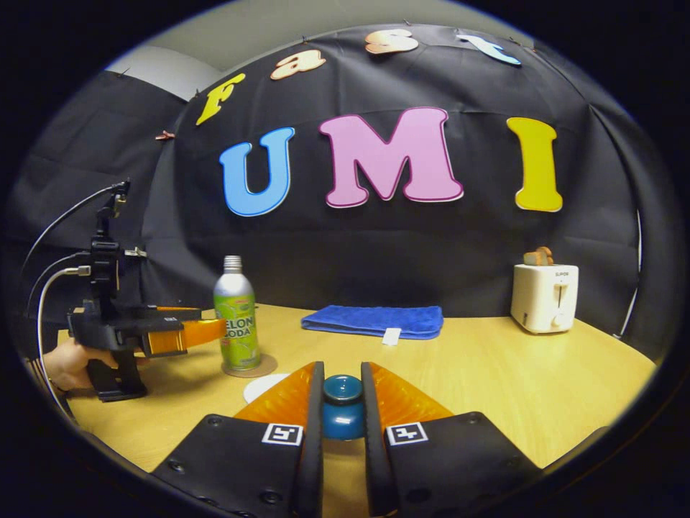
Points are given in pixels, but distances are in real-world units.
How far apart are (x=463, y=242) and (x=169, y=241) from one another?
1234mm

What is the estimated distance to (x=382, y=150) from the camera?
0.590 metres

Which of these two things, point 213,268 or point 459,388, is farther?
point 213,268

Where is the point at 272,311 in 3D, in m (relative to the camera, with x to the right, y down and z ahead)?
(-0.270, 0.224, 0.813)

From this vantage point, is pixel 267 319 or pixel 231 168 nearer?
pixel 267 319

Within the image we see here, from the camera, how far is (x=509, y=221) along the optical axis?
0.493 metres

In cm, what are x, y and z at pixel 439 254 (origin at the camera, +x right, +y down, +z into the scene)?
(26.2, -1.6, 60.2)

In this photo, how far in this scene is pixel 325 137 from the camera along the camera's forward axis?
2.129 ft

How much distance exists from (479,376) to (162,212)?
54.43 inches

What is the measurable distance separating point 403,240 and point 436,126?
394mm

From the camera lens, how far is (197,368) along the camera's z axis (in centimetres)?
30.7

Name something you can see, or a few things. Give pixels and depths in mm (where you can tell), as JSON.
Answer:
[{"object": "soda bottle", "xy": [237, 323], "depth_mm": 314}, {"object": "blue towel", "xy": [372, 320], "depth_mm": 596}, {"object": "wooden table", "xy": [527, 389]}, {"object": "white toaster", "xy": [545, 297]}, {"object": "dark blue teacup lid", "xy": [341, 407], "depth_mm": 94}]

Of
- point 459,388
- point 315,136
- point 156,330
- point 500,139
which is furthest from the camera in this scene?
point 315,136

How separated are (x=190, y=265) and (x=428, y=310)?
1069 mm

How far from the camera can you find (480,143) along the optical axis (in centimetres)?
47.0

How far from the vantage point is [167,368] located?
0.279 meters

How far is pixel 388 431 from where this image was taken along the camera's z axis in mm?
60

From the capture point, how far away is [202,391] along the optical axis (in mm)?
237
